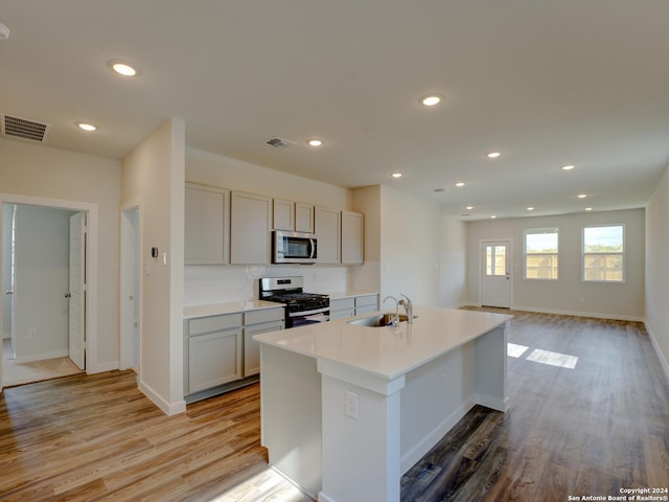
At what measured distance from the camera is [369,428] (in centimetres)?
164

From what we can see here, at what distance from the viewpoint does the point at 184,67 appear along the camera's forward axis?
2148mm

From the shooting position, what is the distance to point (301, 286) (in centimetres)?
491

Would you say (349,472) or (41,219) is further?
(41,219)

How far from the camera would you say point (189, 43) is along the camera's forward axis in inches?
75.0

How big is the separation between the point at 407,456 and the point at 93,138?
157 inches

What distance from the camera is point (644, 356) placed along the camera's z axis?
16.1 ft

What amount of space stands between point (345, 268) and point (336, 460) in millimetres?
4064

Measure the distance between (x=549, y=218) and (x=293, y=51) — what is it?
29.4 ft

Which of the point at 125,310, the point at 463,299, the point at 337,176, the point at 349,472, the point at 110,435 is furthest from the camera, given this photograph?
the point at 463,299

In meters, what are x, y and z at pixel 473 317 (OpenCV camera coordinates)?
(1.24, 0.59, 3.04)

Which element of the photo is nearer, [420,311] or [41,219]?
[420,311]

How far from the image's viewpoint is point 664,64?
2.06 m

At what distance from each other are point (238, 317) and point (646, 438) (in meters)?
3.62

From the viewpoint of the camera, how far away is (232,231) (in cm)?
378

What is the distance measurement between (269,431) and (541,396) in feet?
9.28

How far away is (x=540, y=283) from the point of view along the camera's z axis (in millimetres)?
8898

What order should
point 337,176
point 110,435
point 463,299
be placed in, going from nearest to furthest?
1. point 110,435
2. point 337,176
3. point 463,299

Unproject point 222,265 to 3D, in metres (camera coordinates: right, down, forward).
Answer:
(-1.29, 0.16, 3.89)

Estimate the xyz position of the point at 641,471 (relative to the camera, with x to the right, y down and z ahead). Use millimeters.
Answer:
(2028, 1454, 2246)

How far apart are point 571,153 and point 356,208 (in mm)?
3047

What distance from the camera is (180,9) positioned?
1.65m

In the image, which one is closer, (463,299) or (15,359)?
(15,359)
